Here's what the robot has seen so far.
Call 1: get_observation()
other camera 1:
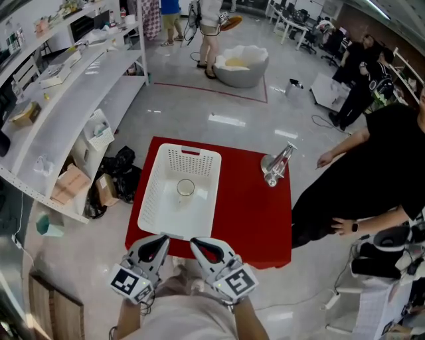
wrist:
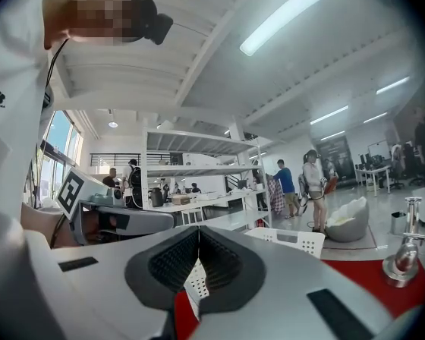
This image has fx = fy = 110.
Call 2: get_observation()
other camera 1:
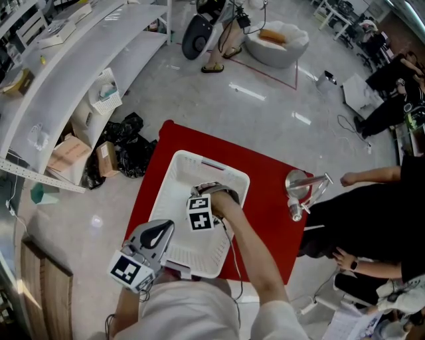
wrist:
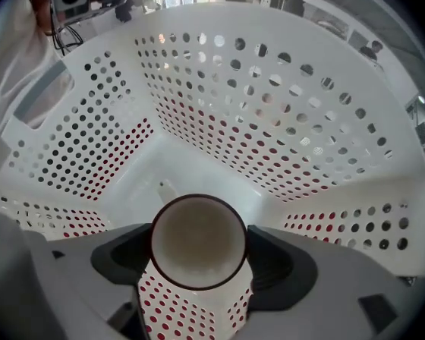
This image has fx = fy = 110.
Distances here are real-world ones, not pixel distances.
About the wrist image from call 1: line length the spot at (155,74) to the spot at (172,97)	0.60 m.
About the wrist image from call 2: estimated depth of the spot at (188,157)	0.23 m.
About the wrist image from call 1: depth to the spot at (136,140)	6.45 m.
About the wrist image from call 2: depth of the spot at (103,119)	0.12 m.
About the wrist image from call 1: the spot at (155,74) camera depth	1.38 m.
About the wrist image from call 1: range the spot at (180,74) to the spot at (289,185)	3.77 m.
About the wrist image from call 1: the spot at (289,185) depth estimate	3.07 m.
